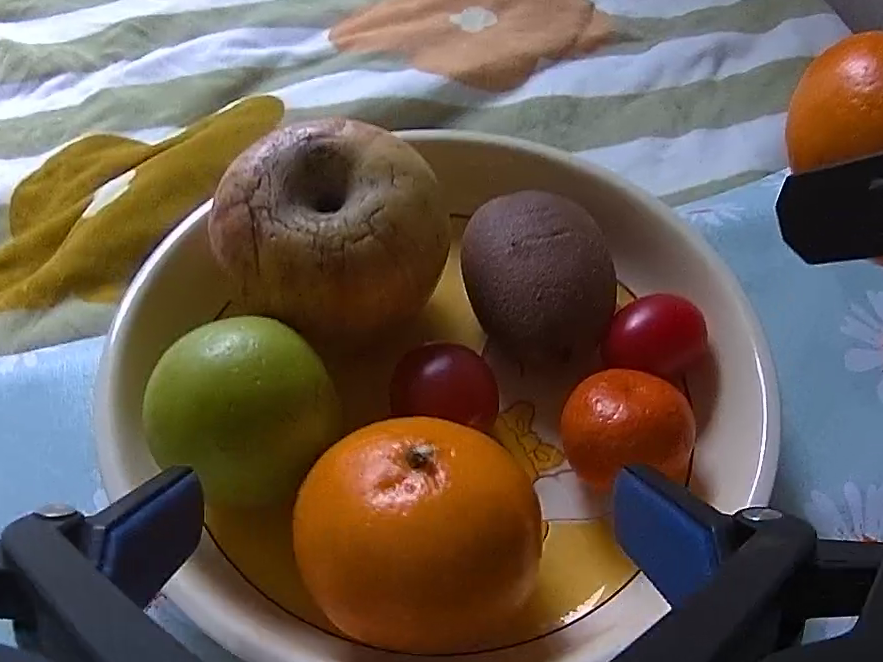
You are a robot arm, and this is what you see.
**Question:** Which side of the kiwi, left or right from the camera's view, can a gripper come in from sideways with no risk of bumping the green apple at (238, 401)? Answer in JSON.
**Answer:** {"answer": "right"}

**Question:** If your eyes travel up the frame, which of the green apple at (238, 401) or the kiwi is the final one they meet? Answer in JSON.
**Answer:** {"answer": "the kiwi"}

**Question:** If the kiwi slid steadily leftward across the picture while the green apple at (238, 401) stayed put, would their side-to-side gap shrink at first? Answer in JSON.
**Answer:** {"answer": "yes"}

